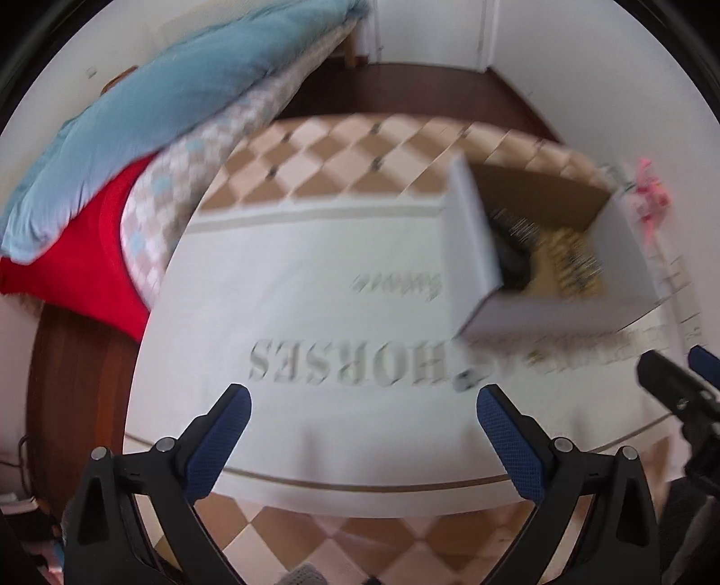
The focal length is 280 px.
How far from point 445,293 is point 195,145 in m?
0.415

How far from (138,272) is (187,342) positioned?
17.2 cm

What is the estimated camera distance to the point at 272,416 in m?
0.180

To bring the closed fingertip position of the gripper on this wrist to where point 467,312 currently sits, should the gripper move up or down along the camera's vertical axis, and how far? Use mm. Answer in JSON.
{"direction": "up", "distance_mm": 31}

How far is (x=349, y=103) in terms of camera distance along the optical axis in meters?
1.181

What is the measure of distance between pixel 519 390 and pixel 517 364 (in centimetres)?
2.1

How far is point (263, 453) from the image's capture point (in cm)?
16.9

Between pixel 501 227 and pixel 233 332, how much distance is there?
0.245m

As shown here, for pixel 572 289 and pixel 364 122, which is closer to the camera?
pixel 572 289

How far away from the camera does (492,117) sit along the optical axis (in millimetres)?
1100

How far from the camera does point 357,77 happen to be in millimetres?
1377

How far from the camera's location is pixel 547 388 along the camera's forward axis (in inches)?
6.77

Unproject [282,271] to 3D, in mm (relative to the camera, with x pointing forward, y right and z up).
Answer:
(229, -68, 29)

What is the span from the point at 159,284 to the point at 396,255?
29.2 centimetres

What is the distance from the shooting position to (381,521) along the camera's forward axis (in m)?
0.145

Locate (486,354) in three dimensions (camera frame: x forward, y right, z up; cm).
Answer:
(18.8, 9.3, -3.6)

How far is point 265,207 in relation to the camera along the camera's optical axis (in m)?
0.264

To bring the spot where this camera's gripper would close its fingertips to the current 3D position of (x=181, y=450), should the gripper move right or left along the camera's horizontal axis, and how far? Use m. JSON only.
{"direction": "left", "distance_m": 0.054}

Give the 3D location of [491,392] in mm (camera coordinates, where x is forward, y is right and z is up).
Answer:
(99, 52, -35)

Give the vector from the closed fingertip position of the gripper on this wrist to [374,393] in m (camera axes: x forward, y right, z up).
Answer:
(0.053, 0.009, -0.025)

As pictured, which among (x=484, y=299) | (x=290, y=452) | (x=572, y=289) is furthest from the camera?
(x=572, y=289)

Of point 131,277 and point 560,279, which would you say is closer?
point 560,279

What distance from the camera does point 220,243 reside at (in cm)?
24.9

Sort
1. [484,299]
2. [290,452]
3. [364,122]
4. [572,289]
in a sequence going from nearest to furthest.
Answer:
[484,299], [290,452], [572,289], [364,122]

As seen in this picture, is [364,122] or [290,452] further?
[364,122]

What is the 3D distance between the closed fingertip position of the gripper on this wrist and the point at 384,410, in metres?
0.062

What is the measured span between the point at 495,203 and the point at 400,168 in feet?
0.380
